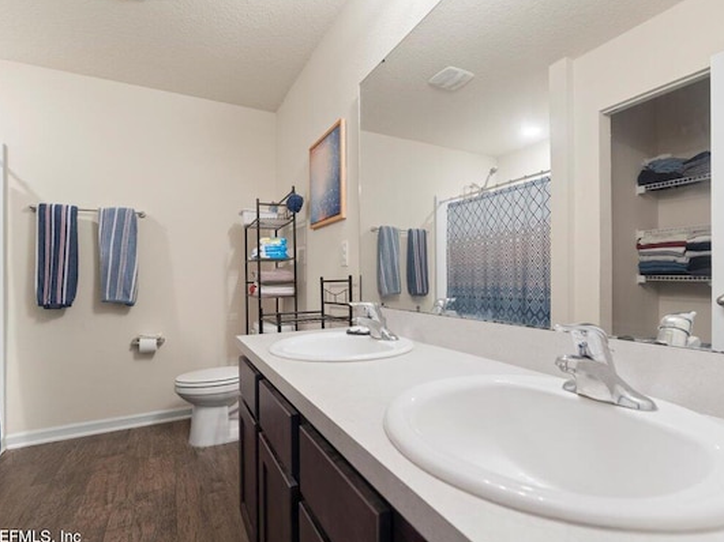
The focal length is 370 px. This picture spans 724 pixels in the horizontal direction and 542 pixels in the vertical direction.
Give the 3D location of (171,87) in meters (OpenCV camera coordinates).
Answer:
(-1.32, -1.26, 2.60)

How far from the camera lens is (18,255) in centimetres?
230

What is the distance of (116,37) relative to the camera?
205 cm

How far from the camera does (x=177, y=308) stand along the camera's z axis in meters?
2.68

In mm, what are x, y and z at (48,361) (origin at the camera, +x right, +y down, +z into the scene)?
(-1953, 566, 2352)

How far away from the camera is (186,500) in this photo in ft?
5.55

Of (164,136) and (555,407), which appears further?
(164,136)

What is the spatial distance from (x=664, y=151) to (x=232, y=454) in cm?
230

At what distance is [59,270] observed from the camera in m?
2.25

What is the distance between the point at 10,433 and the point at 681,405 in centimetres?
319

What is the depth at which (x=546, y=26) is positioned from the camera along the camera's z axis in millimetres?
896

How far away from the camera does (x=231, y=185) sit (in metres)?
2.85

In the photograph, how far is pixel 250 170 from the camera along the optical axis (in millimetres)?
2915

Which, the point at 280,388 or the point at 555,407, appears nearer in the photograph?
the point at 555,407

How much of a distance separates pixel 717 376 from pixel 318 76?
2190 mm

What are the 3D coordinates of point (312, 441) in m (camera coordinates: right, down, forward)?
(-0.09, 0.31, 0.68)

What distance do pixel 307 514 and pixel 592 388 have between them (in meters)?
0.57

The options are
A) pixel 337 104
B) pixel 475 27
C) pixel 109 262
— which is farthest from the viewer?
pixel 109 262

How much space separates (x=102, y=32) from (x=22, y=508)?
2335 millimetres

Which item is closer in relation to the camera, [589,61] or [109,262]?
[589,61]

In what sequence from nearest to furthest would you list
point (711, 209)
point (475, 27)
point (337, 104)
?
point (711, 209), point (475, 27), point (337, 104)

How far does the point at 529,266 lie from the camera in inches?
37.1

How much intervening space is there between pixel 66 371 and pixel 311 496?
248cm
